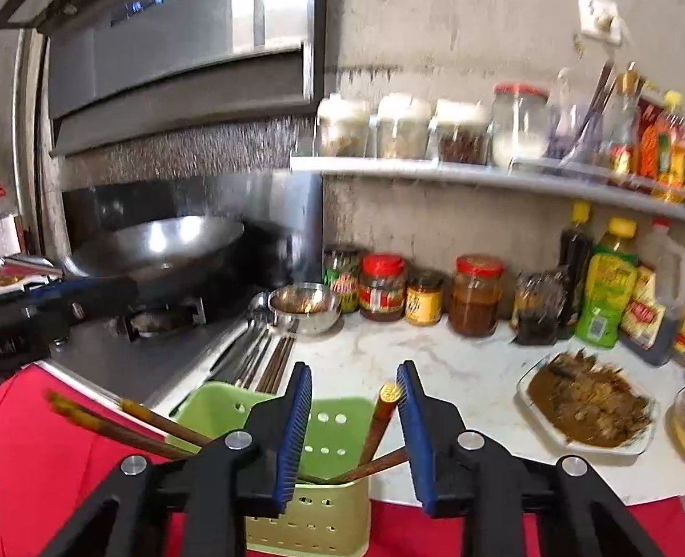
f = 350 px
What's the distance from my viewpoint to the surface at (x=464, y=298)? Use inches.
22.8 in
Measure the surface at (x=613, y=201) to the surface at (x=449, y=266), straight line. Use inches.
13.1 in
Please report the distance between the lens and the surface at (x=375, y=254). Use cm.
66.2 cm
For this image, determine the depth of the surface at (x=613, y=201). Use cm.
40.4 cm
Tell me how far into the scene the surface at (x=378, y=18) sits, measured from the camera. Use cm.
51.2 cm
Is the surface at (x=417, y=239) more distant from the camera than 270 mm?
yes
